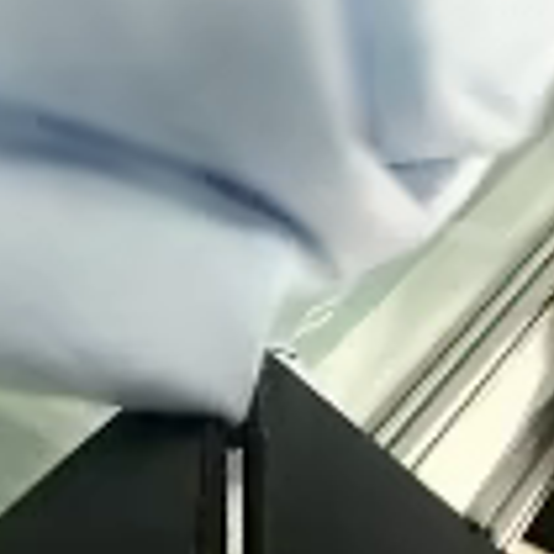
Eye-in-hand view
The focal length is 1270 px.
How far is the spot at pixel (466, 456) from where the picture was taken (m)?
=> Approximately 0.528 meters.
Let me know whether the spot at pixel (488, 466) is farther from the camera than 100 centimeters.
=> No.
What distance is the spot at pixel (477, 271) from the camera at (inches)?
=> Depth: 18.7 inches.
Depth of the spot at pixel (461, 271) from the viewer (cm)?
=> About 46.2 centimeters from the camera.
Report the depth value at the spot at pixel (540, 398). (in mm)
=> Depth: 590 millimeters.
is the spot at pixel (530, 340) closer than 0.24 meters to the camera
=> No.
